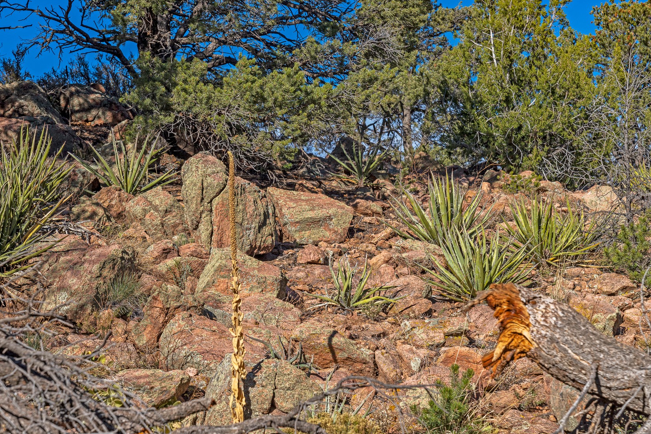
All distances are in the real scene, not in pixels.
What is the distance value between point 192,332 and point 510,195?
686 centimetres

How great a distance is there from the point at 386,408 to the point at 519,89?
27.5ft

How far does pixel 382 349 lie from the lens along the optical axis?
202 inches

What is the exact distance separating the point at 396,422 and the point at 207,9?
7.93 metres

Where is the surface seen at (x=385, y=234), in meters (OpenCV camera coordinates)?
(0.86, 0.25, 8.65)

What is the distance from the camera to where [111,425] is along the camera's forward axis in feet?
5.27

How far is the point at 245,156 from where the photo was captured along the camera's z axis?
10.2 meters

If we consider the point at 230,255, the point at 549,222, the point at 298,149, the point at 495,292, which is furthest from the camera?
the point at 298,149

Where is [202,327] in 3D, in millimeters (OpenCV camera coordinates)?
(-1050, 943, 4981)

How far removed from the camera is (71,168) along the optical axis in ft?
24.7

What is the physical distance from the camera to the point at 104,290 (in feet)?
18.1

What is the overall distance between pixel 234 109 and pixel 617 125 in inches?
223

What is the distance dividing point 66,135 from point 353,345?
781 cm

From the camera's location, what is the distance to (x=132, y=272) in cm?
591

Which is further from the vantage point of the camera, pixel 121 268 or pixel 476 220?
pixel 476 220

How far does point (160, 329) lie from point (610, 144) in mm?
7486

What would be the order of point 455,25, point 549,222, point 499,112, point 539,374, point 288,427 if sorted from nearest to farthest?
1. point 288,427
2. point 539,374
3. point 549,222
4. point 499,112
5. point 455,25

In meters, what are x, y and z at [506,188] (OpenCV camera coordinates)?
(3.08, -0.49, 10.39)

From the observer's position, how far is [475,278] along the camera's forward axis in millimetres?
6469

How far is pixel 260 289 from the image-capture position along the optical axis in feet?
19.7

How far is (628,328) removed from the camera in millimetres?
5748

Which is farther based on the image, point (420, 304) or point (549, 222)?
point (549, 222)

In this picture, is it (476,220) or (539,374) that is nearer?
(539,374)
